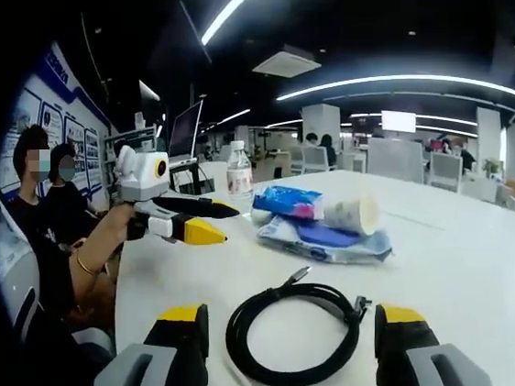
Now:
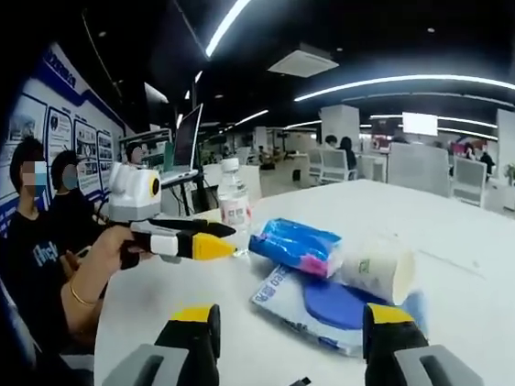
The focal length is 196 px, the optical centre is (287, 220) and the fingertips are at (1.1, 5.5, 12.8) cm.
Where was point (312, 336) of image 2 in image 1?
[306, 249]
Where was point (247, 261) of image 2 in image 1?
[249, 220]
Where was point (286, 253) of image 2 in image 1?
[283, 204]
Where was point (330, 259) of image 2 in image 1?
[315, 206]
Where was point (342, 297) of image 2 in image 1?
[326, 231]
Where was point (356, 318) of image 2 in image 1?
[337, 240]
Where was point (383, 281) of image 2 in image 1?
[353, 213]
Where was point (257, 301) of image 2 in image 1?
[263, 234]
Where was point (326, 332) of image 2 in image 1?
[317, 246]
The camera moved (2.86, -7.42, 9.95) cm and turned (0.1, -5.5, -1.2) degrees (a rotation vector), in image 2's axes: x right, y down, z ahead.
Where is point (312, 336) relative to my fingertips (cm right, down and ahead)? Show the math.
In image 1: (306, 249)
Lens distortion: too large to triangulate
Depth ≈ 17.8 cm
Right of the camera ≈ 2.5 cm
Down from the camera ≈ 12.0 cm
From the fingertips = (right, down, depth) − fingertips = (2.5, 12.0, 17.8) − (1.1, 5.5, 12.8) = (1.4, 6.5, 5.0) cm
Between the fingers? no
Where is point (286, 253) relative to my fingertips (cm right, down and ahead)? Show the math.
In image 1: (283, 204)
Lens distortion: small
Corrected for the turn = (283, 204) rotated by (-0.1, 5.5, 1.2) degrees = (302, 204)
Shift in y = 204 − 253 = -49 px
Pixels from centre = 204 − 220 = -16 px
Depth = (focal length × move down − pixels from centre × move ahead) ÷ shift = (196 × (-7.42) − (-16) × 9.95) ÷ (-49) = (-1454.32 − (-159.2)) ÷ (-49) = -1295.12 ÷ (-49) = 26.4 cm
Right of the camera = (x − centre x) × depth ÷ focal length = (286 − 287) × 26.4 ÷ 196 = -0.1 cm
Down from the camera = (y − centre y) × depth ÷ focal length = (253 − 220) × 26.4 ÷ 196 = 4.4 cm
From the fingertips = (right, down, depth) − fingertips = (-0.1, 4.4, 26.4) − (1.1, 5.5, 12.8) = (-1.2, -1.1, 13.6) cm
Between the fingers? no
